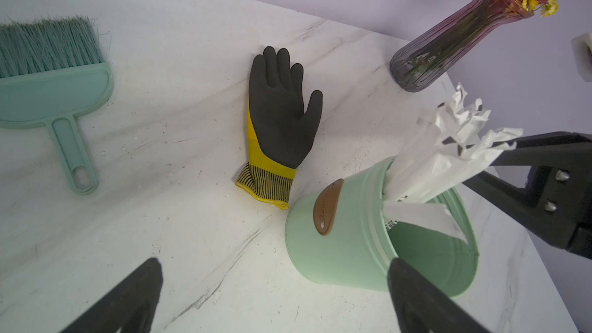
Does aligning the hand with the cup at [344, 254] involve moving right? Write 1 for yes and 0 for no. 1
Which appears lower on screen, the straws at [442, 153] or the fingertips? the fingertips
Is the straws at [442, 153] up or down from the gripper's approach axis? up
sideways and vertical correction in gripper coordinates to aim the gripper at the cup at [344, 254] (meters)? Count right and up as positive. [0.058, -0.080]
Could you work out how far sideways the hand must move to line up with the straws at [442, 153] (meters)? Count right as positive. 0.086
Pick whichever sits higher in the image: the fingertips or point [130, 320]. the fingertips
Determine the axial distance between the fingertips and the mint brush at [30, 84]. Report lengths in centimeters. 16.7
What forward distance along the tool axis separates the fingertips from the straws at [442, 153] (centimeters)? 4.0
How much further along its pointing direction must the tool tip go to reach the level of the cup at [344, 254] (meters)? 0.071
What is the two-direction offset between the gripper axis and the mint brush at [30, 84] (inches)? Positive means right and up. [-9.8, 1.4]
